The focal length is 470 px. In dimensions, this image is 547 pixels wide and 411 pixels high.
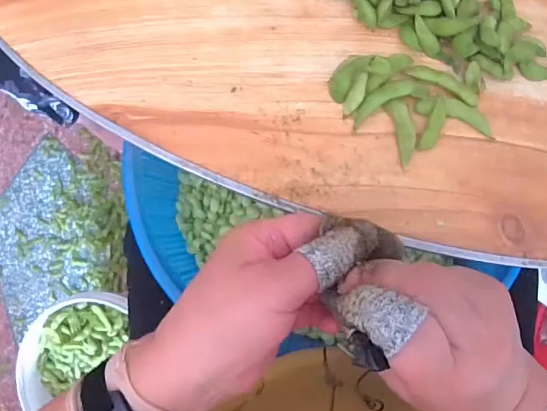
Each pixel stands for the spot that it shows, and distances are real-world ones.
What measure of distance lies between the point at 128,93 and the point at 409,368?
0.835 ft

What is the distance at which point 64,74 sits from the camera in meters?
0.323

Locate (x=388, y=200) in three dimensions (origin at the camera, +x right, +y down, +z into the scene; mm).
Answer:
(73, -4, 291)

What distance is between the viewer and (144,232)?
450mm

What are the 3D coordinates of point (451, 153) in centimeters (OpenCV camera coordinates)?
(11.6, -3.6, 29.0)

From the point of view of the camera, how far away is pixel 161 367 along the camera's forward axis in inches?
8.17

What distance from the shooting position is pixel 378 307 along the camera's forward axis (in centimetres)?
18.7

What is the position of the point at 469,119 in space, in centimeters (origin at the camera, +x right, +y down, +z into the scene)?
(13.1, -6.0, 28.9)

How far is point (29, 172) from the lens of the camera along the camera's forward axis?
1.142 metres

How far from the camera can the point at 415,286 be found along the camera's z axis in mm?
200

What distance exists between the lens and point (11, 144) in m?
1.164

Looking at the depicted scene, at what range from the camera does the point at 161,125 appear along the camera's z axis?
0.310m

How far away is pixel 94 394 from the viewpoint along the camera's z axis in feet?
0.711
